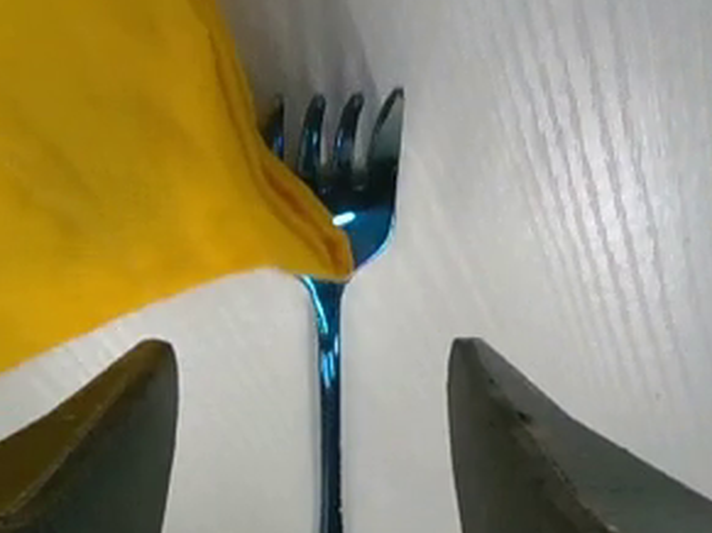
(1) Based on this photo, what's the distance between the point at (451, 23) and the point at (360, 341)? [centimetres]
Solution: Best guess: 7 centimetres.
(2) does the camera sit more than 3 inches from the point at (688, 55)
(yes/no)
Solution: yes
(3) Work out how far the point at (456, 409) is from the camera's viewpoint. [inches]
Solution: It's about 6 inches away.
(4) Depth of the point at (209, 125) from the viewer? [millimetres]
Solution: 140 millimetres or so.
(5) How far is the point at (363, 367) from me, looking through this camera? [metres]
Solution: That's 0.20 metres.
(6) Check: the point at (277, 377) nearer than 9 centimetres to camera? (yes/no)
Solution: no
